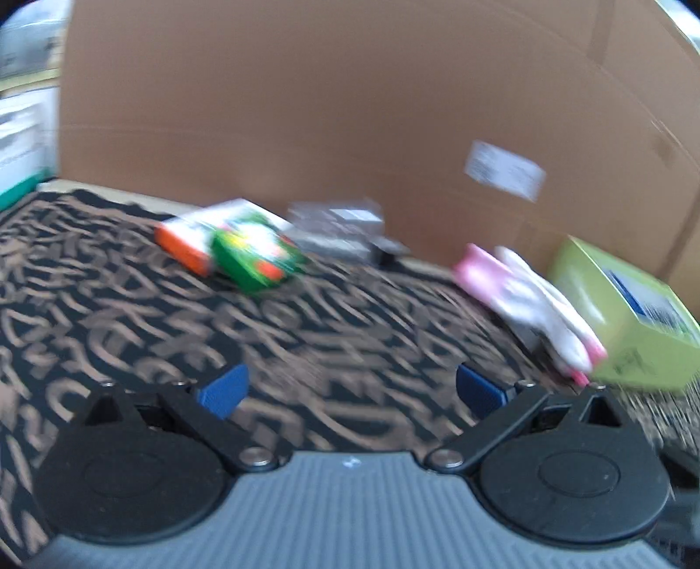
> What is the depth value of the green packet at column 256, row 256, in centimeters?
26.1
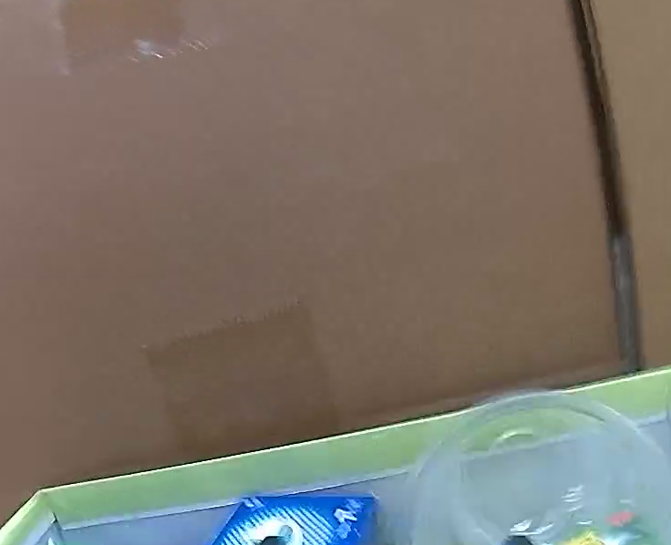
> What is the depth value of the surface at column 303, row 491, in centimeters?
24.5
